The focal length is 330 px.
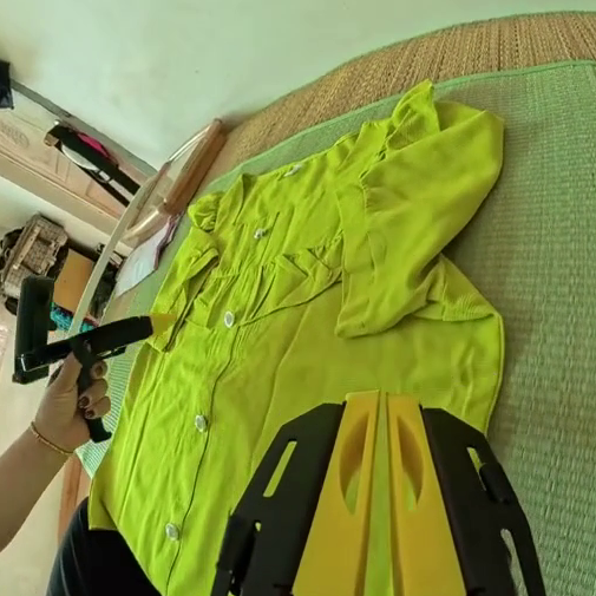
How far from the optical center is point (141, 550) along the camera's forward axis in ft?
1.130

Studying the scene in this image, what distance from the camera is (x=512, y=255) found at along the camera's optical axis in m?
0.216

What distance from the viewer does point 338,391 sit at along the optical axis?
10.04 inches

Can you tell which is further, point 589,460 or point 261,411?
point 261,411

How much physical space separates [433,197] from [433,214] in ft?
0.082

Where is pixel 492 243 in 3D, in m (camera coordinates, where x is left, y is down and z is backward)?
(-0.147, -0.051, -0.233)

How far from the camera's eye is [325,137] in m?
0.527

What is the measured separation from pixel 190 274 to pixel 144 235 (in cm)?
54.7

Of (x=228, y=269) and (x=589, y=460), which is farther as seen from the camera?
(x=228, y=269)

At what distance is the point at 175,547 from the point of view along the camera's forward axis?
0.299 meters

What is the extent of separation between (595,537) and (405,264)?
8.91 inches

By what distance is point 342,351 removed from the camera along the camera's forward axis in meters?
0.273

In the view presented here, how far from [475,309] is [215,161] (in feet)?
2.966

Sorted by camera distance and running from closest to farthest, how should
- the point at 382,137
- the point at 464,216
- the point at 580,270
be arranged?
the point at 580,270, the point at 464,216, the point at 382,137

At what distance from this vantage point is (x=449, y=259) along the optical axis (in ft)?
0.835

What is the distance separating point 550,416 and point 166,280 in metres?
0.628

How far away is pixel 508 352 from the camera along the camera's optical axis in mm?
181

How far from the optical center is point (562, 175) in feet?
0.718

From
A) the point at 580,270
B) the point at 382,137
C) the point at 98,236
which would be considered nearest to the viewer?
the point at 580,270

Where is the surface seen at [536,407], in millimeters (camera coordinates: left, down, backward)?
(-138, 57, -151)

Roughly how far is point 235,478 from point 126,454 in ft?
1.080

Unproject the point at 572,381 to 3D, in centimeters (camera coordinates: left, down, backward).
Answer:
(-15.8, 3.8, -14.3)

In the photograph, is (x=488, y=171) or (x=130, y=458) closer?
(x=488, y=171)
